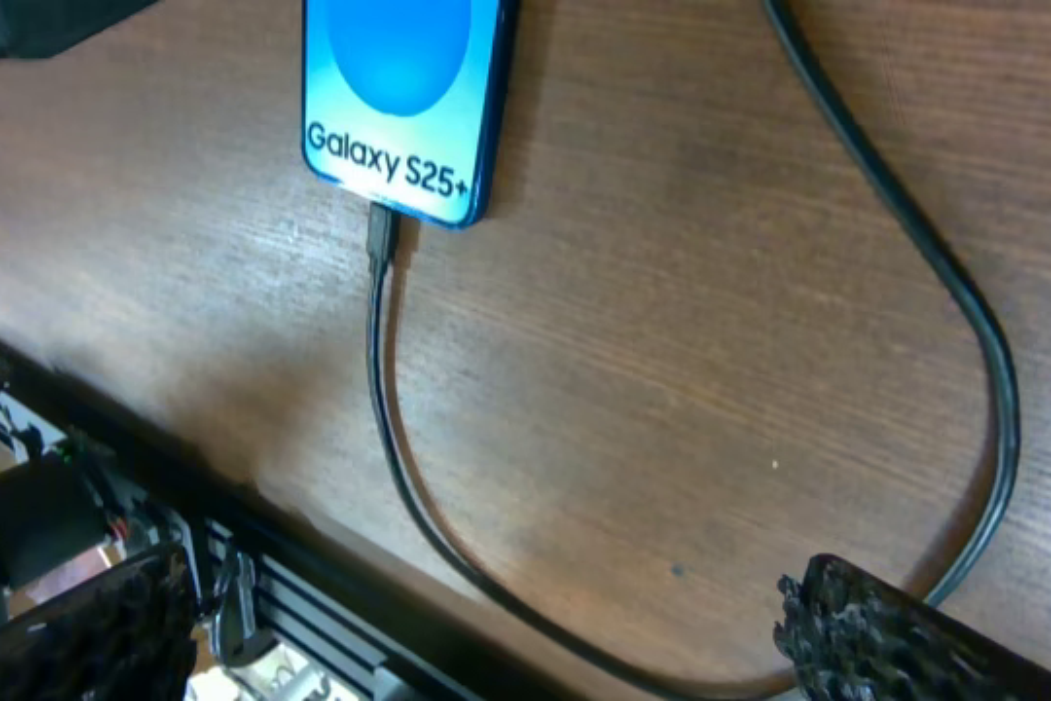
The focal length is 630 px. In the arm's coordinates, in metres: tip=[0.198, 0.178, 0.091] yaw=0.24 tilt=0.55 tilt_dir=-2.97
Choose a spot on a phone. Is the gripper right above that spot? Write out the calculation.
Phone: at (405, 57)
Where the gripper would land: (696, 354)
Gap right in the picture ≈ -0.089 m
Gap up in the picture ≈ 0.077 m
Picture right, in the arm's axes = (cos(yaw), sin(yaw)) = (cos(0.24), sin(0.24)) = (0.971, 0.238)
Picture up, in the arm's axes = (-sin(yaw), cos(yaw)) = (-0.238, 0.971)
Move = gap right · picture right + gap up · picture up = -0.089 · (0.971, 0.238) + 0.077 · (-0.238, 0.971) = (-0.105, 0.054) m
New position = tip + move = (0.198, 0.178) + (-0.105, 0.054) = (0.093, 0.232) m
Length of the move = √((-0.105)² + 0.054²) = 0.118 m
Lined up (within 0.02 m)? 0.118 ≥ 0.02, so no
